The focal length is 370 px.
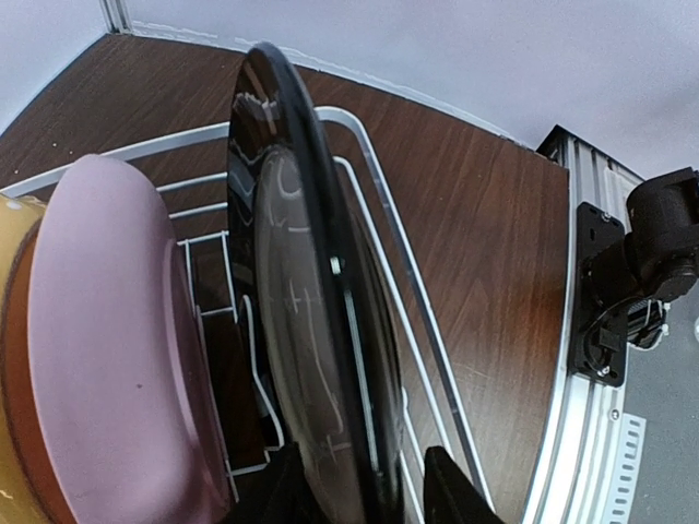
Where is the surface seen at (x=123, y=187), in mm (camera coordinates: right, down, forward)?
(-75, -28, 99)

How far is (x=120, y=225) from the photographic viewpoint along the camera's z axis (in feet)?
0.295

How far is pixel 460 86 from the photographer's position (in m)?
0.420

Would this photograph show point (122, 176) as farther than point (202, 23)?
No

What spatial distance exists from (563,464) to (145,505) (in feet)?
1.019

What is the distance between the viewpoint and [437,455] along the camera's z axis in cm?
8.4

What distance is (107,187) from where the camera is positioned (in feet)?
0.300

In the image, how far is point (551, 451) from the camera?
255 mm

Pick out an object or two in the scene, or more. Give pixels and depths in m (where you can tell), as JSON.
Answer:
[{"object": "pale pink plate", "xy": [108, 348], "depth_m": 0.071}, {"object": "black utensil", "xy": [317, 328]}]

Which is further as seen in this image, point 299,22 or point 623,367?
point 299,22

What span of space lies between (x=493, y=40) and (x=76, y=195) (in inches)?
16.93

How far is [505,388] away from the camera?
275 mm

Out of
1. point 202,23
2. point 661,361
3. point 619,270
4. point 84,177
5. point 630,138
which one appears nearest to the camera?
point 84,177

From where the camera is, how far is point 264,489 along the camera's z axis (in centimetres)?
6.8

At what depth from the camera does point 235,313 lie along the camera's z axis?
25.8 centimetres

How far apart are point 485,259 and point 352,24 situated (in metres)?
0.328

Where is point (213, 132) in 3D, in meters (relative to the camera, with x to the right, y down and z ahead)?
(-0.084, -0.081, 0.190)

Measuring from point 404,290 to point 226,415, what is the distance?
0.549ft
